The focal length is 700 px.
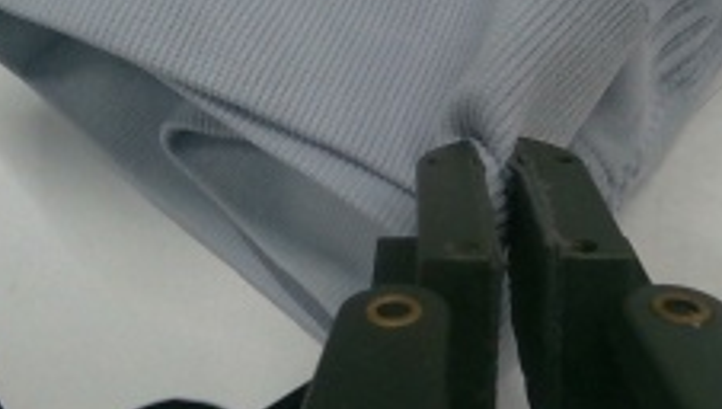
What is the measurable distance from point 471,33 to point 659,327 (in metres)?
0.062

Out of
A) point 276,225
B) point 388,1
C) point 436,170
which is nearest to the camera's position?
point 436,170

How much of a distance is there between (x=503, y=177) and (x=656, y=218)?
0.178 feet

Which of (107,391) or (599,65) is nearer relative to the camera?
(599,65)

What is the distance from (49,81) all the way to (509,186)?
109 mm

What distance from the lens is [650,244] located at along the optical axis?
138 millimetres

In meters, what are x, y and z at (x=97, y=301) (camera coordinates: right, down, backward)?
(-0.055, 0.020, -0.155)

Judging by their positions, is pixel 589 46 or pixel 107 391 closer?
pixel 589 46

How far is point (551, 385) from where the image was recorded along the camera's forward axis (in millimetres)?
78

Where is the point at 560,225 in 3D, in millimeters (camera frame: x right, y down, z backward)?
(24, 2, -81)

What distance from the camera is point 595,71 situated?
0.368 ft

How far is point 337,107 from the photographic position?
0.103 metres

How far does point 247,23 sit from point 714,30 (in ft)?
0.313

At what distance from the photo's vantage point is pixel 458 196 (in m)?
0.089

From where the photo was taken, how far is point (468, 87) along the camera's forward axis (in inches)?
4.11

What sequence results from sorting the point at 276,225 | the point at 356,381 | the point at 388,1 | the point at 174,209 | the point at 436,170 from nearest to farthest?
the point at 356,381 → the point at 436,170 → the point at 388,1 → the point at 276,225 → the point at 174,209

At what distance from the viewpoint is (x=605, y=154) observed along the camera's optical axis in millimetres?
118

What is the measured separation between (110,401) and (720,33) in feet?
0.482

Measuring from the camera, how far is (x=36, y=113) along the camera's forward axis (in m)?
0.181

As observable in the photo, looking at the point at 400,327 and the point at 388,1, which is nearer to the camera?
the point at 400,327

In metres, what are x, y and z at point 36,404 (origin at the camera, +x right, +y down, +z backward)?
(-0.064, 0.039, -0.147)

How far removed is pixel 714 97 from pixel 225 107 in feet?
0.361

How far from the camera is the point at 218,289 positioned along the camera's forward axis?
5.90 inches
